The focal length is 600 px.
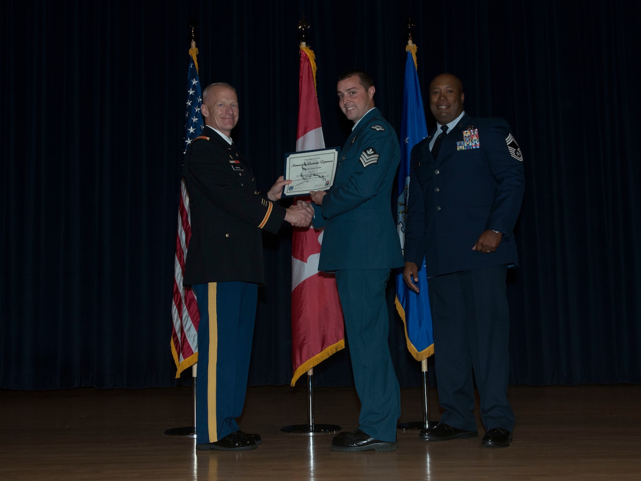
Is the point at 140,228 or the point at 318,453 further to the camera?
the point at 140,228

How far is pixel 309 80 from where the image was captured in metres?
3.72

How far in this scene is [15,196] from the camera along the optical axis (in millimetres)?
5366

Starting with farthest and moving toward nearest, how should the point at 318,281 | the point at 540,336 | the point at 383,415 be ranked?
1. the point at 540,336
2. the point at 318,281
3. the point at 383,415

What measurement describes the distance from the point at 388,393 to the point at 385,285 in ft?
1.52

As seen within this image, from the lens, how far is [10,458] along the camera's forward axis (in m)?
2.57

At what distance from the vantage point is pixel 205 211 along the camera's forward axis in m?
2.79

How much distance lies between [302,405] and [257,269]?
1732mm

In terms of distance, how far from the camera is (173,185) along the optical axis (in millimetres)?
5311

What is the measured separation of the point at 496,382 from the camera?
264 cm

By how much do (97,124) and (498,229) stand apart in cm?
403

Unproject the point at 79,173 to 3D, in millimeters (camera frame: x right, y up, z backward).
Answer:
(-2147, 601, -5334)

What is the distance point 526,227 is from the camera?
17.1ft

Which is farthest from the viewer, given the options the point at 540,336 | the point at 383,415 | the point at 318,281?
the point at 540,336

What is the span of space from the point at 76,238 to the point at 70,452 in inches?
116

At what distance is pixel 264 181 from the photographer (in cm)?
526

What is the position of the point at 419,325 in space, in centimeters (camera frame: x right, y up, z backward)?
(57, -49, -341)

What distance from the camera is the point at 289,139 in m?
5.34

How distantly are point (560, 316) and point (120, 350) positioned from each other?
12.5 ft

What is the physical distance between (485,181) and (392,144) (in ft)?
1.65

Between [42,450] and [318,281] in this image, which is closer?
[42,450]

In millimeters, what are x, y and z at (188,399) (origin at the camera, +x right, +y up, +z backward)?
(-1008, -1217, -4580)

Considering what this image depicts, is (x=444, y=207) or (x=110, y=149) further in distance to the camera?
(x=110, y=149)
